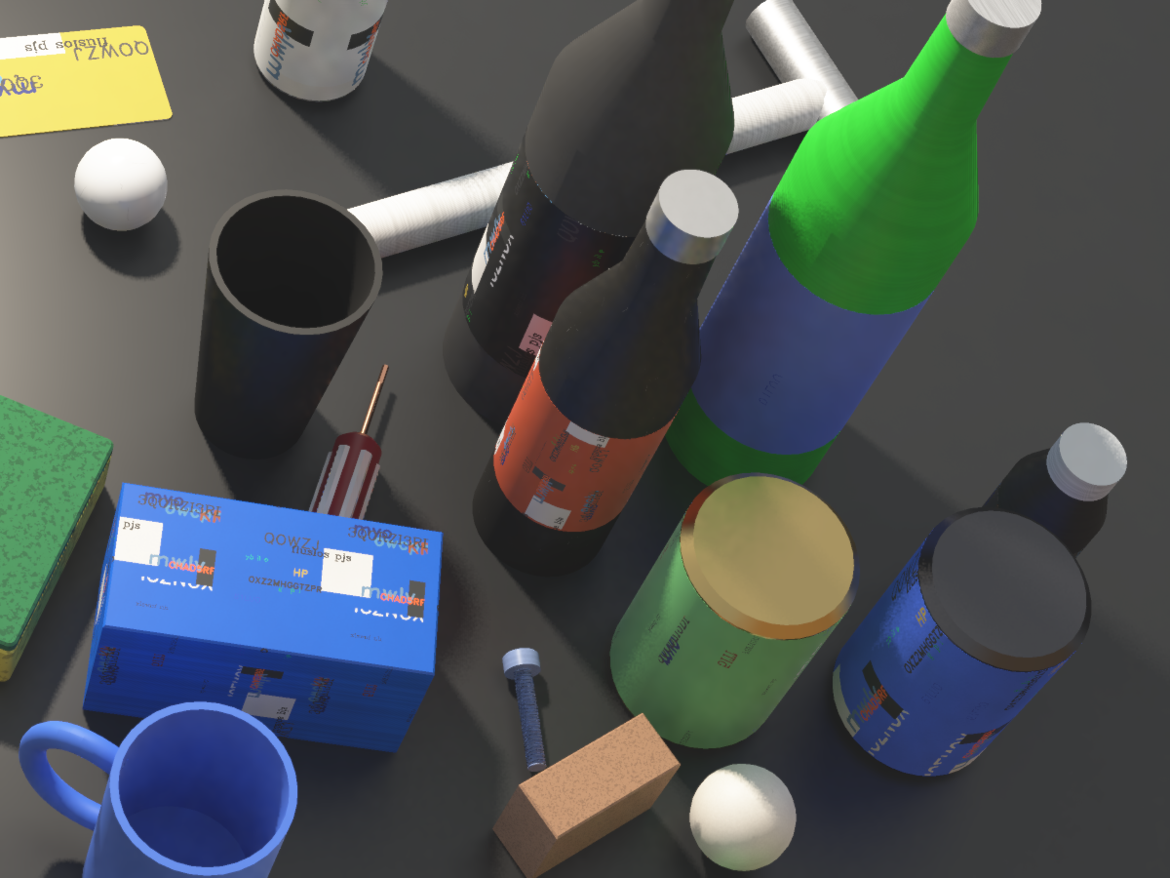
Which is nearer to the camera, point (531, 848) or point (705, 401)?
point (531, 848)

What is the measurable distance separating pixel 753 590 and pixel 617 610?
0.398ft

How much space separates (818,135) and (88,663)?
1.168 ft

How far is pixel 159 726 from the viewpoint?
3.134 feet

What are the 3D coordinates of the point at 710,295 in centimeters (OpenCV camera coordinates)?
(5.8, -6.7, 123.2)

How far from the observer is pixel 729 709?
3.513 feet

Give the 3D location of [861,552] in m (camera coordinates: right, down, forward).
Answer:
(0.123, 0.051, 1.180)

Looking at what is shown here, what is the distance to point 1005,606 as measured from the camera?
1.050 meters

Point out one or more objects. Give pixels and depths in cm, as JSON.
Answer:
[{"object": "box", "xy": [265, 617], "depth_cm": 100.3}, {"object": "mug", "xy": [175, 793], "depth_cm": 101.7}]

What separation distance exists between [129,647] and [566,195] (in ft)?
0.792

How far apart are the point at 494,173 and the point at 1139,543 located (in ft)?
1.122

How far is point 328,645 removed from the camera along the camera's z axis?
1.003 meters

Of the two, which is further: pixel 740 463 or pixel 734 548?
pixel 740 463

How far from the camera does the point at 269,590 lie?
1.009m

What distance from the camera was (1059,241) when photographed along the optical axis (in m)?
1.308

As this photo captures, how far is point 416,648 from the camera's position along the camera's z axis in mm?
1013

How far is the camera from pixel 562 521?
3.576ft
